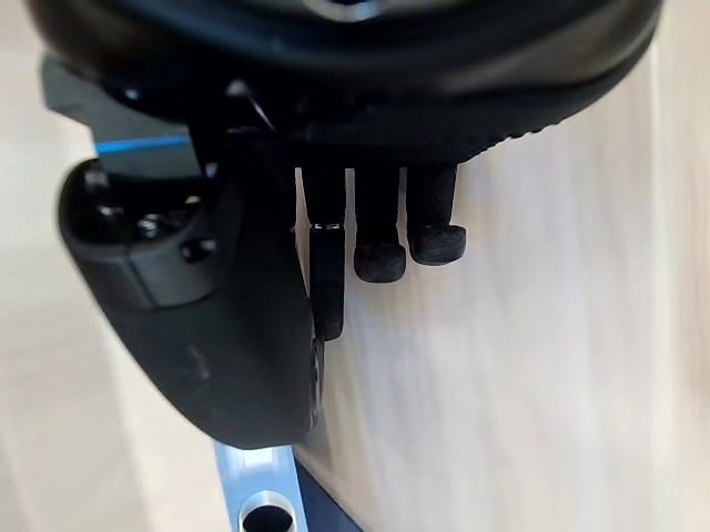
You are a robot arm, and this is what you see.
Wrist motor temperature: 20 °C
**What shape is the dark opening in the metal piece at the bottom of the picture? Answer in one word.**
Round

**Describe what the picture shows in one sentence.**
A black robotic hand with its fingers pointing down is seen close up over a pale, lightly streaked surface, with part of a shiny bluish metal piece at the bottom.

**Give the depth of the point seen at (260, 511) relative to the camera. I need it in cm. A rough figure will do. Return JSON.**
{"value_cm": 15}

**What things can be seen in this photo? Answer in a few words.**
Black robotic hand, blue-silver metal piece, pale surface

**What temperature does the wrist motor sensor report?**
The wrist motor sensor reports 20 °C.

